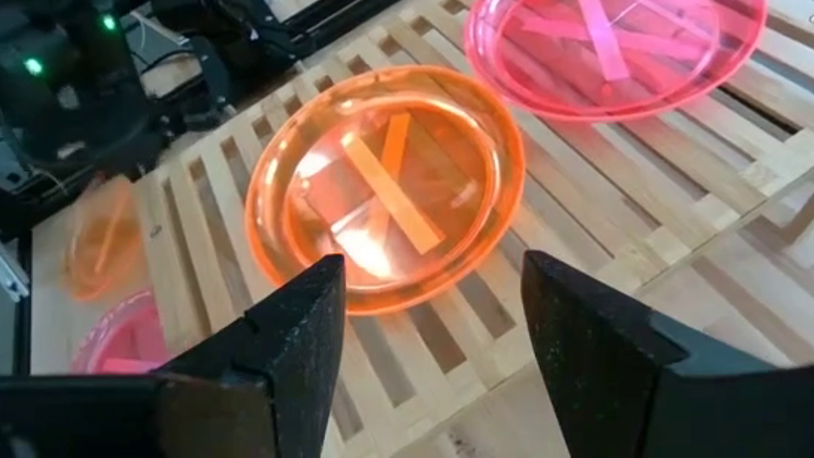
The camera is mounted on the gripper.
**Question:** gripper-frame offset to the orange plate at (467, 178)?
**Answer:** 3.1 centimeters right, 3.1 centimeters down, 15.2 centimeters forward

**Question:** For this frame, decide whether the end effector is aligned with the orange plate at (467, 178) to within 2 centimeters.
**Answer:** No

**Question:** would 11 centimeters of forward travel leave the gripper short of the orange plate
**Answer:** Yes

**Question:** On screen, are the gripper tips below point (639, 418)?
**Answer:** No

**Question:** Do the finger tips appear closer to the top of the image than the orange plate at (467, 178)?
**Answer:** No

